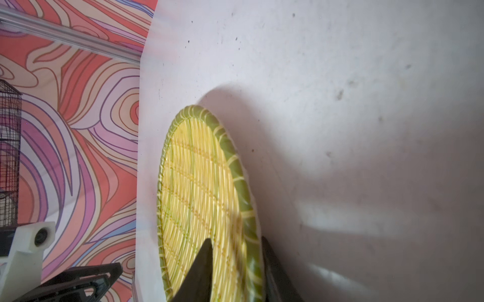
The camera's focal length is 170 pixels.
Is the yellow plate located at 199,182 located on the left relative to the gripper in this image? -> Yes
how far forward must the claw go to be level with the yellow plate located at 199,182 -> About 0.05 m
